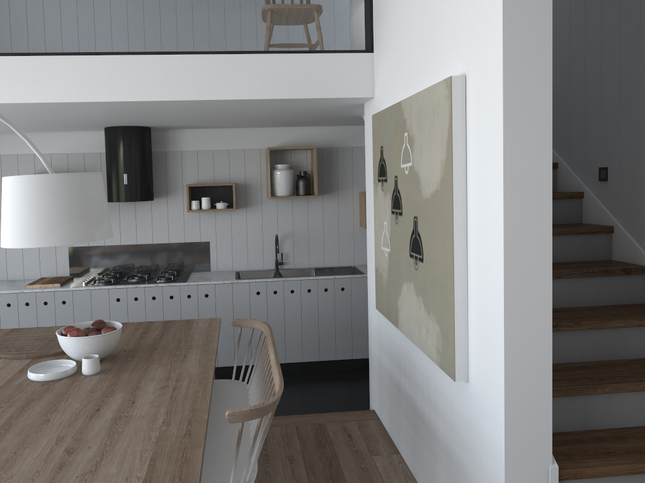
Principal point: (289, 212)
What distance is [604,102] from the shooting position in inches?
126

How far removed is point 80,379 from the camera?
2.53 m

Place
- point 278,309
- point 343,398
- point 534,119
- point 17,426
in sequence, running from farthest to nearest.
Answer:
point 278,309
point 343,398
point 17,426
point 534,119

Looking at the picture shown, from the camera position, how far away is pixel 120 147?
493 centimetres

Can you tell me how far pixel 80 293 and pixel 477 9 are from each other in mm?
4003

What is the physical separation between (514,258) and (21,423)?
1.89 meters

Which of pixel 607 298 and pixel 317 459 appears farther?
pixel 317 459

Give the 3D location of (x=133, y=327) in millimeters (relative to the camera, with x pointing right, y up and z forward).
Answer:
(-962, -714, 3413)

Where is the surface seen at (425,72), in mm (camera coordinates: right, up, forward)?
(638, 660, 2638)

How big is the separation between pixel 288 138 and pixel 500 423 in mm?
3892

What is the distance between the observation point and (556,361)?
101 inches

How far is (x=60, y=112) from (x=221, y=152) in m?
1.78

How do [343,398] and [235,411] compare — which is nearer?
[235,411]

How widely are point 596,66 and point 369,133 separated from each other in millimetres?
1400

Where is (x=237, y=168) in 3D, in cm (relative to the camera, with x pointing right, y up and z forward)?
(-52, 43, 545)

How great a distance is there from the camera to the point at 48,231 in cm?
220

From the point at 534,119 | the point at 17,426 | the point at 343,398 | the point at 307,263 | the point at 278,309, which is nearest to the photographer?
the point at 534,119

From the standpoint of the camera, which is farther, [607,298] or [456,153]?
[607,298]

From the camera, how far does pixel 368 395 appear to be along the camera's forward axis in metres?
4.51

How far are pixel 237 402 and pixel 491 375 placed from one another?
4.68ft

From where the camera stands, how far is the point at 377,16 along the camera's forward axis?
11.4 feet

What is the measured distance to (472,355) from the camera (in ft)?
7.21

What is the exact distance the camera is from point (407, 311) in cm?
284
